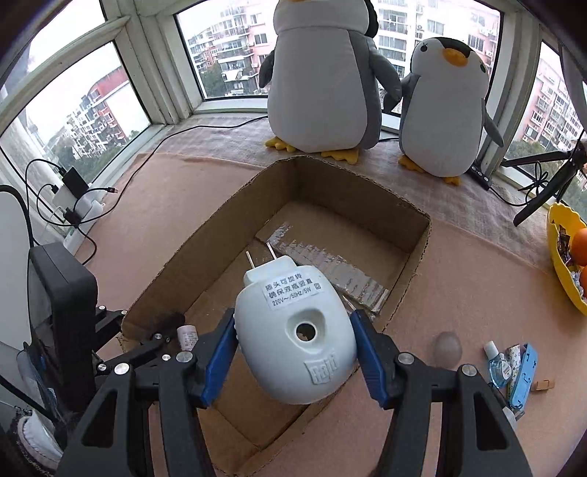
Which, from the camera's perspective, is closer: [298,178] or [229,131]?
[298,178]

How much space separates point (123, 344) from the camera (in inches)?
5.78

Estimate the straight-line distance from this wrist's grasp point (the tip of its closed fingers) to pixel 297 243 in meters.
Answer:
0.123

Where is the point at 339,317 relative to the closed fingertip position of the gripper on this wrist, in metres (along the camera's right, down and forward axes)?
(0.017, -0.010, -0.039)

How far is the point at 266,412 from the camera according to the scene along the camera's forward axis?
6.47 inches

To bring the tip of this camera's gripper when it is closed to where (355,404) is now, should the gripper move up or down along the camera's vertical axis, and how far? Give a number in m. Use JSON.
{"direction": "down", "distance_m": 0.096}

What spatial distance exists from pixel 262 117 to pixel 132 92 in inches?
14.95

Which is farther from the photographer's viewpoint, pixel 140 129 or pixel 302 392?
pixel 140 129

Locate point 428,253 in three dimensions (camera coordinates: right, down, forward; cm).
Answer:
(15.2, -0.2, 22.6)

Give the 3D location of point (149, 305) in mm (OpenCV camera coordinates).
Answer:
(-138, 48, 179)

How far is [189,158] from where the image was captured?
368 mm

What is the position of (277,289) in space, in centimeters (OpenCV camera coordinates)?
(-0.7, 1.4, 9.4)

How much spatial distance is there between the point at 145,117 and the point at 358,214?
612mm

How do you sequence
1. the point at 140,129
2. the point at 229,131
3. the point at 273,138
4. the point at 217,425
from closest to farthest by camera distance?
the point at 217,425
the point at 273,138
the point at 229,131
the point at 140,129

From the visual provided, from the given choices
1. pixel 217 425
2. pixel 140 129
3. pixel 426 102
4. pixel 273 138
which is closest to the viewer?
pixel 217 425

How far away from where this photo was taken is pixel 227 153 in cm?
35.9

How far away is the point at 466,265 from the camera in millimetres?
212

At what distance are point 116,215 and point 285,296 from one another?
1.378ft

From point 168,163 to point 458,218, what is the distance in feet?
1.672

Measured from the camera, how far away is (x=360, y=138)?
0.284 metres

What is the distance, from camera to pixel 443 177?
272 mm

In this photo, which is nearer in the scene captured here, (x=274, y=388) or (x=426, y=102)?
(x=274, y=388)

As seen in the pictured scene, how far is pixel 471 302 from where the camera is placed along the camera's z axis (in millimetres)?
190

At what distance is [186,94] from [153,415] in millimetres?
657

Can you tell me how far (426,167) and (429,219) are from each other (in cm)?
16.0

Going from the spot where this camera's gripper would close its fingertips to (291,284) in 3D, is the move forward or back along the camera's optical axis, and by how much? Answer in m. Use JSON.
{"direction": "back", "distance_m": 0.034}

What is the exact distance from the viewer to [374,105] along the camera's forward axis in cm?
24.8
